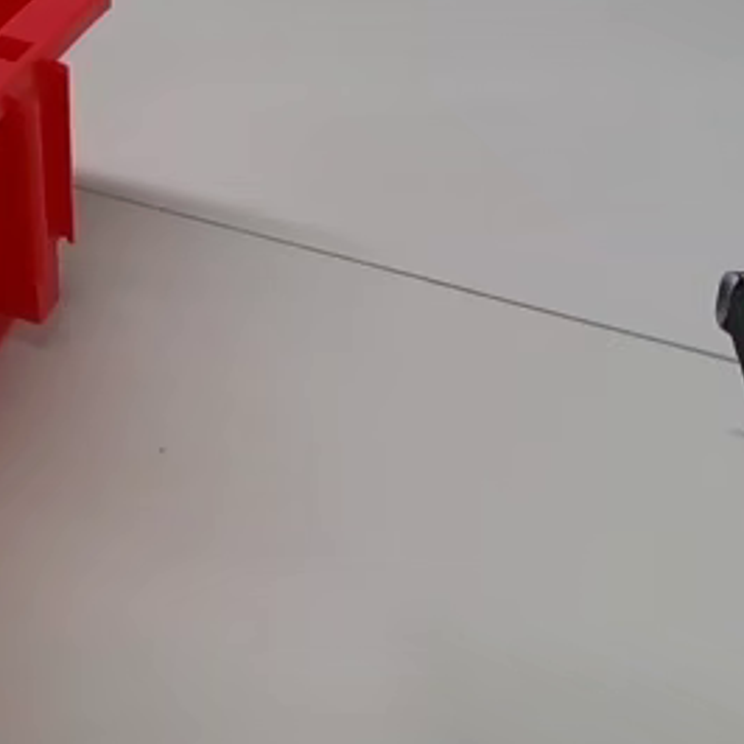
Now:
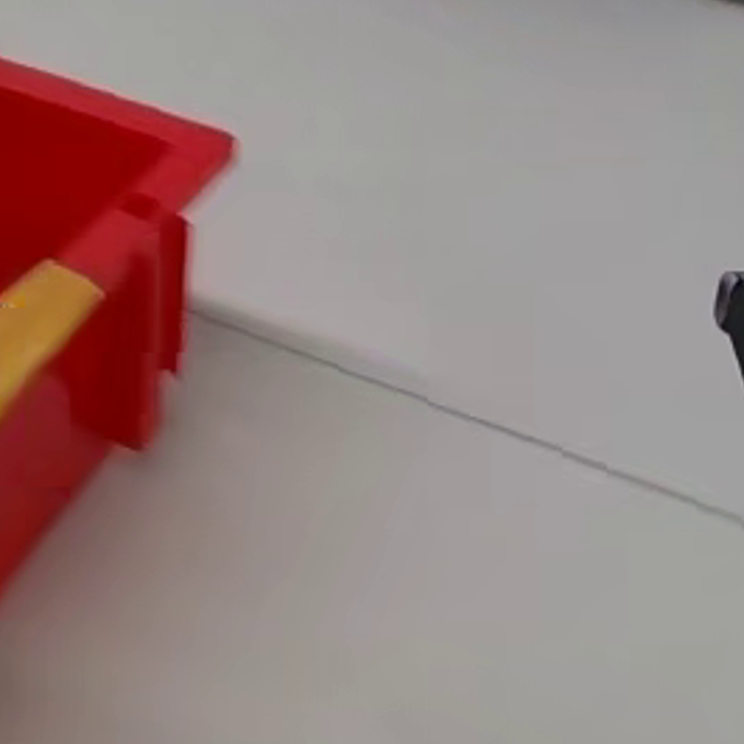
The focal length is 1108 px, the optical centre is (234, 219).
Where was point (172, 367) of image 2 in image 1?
[66, 234]
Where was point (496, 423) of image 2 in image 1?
[406, 272]
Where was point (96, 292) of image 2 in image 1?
out of view
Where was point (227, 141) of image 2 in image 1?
out of view
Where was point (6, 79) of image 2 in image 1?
out of view
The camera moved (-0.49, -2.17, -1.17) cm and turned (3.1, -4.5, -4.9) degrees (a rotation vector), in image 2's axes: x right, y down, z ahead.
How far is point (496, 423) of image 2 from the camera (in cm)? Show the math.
In image 1: (406, 272)
Lens distortion: small
With the camera's turn undone = (406, 272) rotated by (-3.1, 4.5, 4.9) degrees = (489, 352)
Disparity in y = 352 - 423 = -71 px
Pixels from centre = 352 - 219 = 133 px
Depth = (focal length * move down - pixels from centre * move ahead) / disparity = (1108 * (-2.17) - 133 * (-1.17)) / (-71) = (-2404.36 - (-155.61)) / (-71) = -2248.75 / (-71) = 31.7 cm
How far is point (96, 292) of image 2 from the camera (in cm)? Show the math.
In image 1: out of view, so can't triangulate
Estimated depth ~ 21.5 cm
